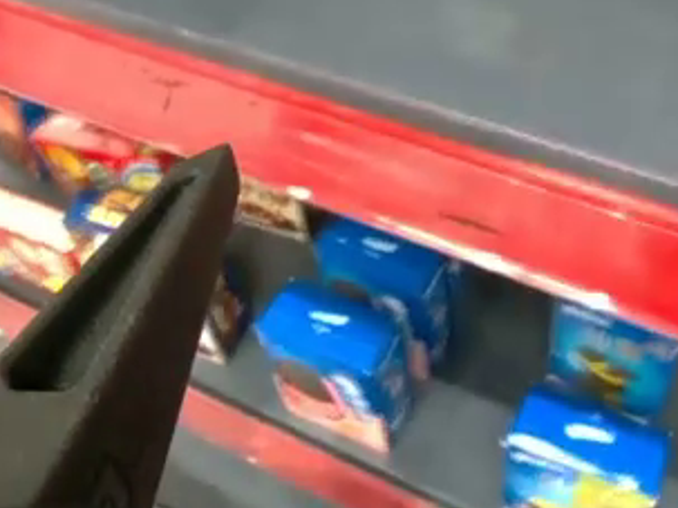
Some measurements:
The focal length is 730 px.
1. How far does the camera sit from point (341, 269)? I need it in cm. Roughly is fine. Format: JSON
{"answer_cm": 59}
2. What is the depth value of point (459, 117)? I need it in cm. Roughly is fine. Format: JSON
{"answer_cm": 25}
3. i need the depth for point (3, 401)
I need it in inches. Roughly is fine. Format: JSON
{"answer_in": 3}
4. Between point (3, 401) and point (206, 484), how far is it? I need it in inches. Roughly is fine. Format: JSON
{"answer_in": 27}
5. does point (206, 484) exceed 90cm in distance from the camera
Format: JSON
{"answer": false}
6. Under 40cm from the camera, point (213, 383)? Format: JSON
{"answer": false}
